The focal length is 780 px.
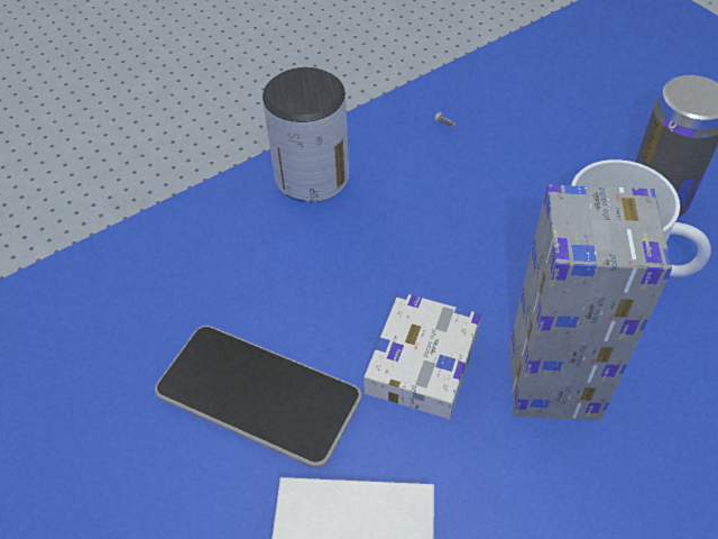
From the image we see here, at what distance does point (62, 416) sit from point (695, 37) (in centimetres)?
79.9

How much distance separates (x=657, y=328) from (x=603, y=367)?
0.14 meters

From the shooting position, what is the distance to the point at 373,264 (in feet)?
2.35

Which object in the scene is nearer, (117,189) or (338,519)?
(338,519)

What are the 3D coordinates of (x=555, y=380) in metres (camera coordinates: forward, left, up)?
(0.567, -0.144, -0.081)

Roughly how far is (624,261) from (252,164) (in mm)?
440

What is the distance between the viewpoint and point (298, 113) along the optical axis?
2.226 ft

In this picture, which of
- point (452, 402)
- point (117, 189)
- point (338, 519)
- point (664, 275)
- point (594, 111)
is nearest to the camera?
point (664, 275)

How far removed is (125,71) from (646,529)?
1653 millimetres

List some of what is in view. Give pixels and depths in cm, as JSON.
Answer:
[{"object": "can", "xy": [307, 133], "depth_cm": 68.9}, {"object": "box", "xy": [586, 299], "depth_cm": 48.8}, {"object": "jar", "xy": [684, 133], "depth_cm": 65.3}, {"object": "phone", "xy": [260, 395], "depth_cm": 62.4}]

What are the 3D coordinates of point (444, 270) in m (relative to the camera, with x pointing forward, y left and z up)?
(0.709, -0.078, -0.001)

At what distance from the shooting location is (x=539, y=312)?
51.5 cm

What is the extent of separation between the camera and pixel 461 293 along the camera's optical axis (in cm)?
69.2

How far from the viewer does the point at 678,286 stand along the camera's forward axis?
27.19 inches

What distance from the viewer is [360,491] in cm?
53.5

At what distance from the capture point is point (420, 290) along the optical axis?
69.5 centimetres

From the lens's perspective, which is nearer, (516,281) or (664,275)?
(664,275)

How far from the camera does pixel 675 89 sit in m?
0.66
